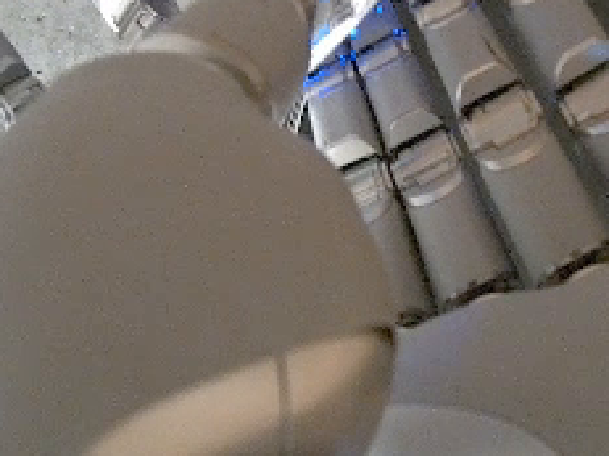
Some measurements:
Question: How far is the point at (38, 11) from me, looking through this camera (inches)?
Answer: 28.6 inches

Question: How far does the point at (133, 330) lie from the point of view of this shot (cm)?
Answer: 4.8 centimeters

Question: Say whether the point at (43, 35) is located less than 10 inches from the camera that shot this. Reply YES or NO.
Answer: NO

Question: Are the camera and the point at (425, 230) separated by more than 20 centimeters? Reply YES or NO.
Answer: NO

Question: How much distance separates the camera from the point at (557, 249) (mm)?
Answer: 94 millimeters

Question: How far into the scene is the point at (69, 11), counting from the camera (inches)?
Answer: 29.2 inches

